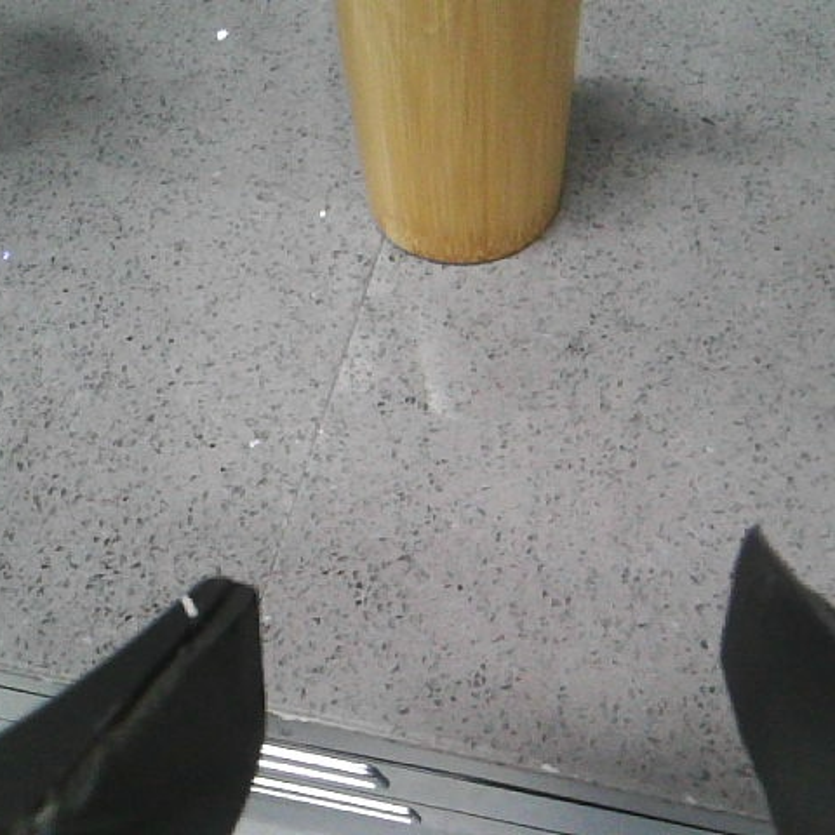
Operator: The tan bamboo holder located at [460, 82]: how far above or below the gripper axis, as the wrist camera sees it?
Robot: up: 2.7 inches
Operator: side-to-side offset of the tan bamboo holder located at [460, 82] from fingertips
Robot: left: 0.3 inches
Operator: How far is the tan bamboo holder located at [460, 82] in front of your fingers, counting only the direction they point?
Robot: around 7.3 inches
